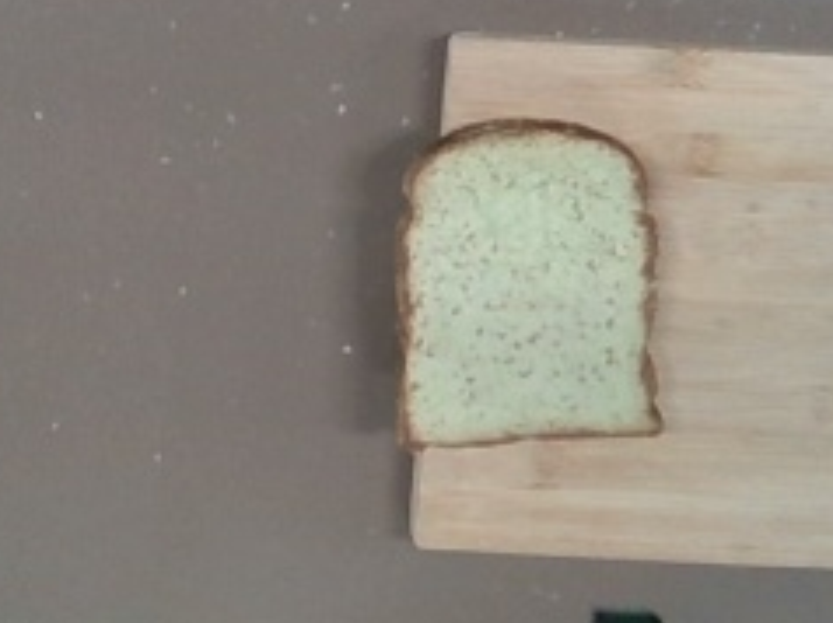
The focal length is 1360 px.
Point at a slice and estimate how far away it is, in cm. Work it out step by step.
Position in the image: (530, 232)
Endpoints: (524, 120), (530, 435)
Span in pixels = √((530 - 524)² + (435 - 120)²) = 315 px
True span ≈ 13.8 cm
Distance from the camera = focal length × true span / span in pixels = 1360 × 13.8 / 315 = 59.6 cm
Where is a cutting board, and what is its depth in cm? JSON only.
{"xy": [817, 264], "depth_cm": 58.2}
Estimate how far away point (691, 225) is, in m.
0.580
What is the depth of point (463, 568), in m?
0.639
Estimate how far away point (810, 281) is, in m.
0.584
